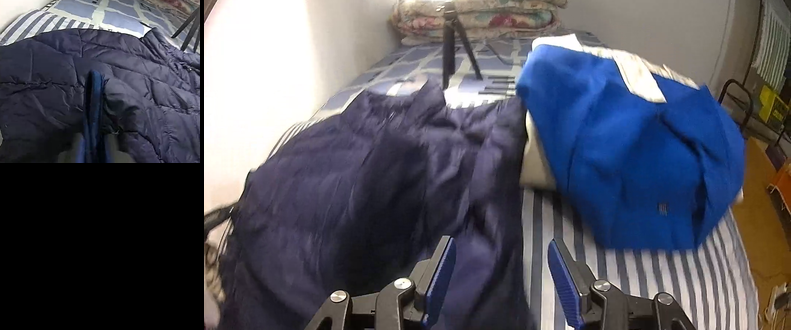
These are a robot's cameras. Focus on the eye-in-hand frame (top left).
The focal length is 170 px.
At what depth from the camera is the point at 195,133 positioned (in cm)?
23.1

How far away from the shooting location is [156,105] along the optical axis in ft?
0.79

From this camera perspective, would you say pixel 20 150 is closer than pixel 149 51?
Yes

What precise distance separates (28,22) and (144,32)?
32.9cm

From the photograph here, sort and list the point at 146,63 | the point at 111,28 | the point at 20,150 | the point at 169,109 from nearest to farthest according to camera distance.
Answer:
the point at 20,150 → the point at 169,109 → the point at 146,63 → the point at 111,28

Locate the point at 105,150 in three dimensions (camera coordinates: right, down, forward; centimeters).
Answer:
(0.3, 4.0, 9.2)

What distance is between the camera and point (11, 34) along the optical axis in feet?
0.87

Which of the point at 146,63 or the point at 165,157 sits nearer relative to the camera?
the point at 165,157

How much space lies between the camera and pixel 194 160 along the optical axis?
0.635 ft

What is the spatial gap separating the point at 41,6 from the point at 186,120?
1.512 feet

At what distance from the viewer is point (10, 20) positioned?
30.6cm

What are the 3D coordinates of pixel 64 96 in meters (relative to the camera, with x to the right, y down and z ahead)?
(-0.043, 0.017, 0.198)

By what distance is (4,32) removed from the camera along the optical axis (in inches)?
10.40

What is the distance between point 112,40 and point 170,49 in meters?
0.15

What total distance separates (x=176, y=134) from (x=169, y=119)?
0.03 meters

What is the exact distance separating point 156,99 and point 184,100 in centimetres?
6.6

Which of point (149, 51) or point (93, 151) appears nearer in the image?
point (93, 151)

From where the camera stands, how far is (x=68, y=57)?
251mm

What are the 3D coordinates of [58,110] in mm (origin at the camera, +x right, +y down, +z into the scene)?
(-45, 31, 181)

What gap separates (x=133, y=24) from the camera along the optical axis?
0.50m

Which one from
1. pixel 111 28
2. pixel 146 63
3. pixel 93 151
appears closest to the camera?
pixel 93 151

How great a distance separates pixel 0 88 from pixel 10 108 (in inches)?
1.38

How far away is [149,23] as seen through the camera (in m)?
0.57
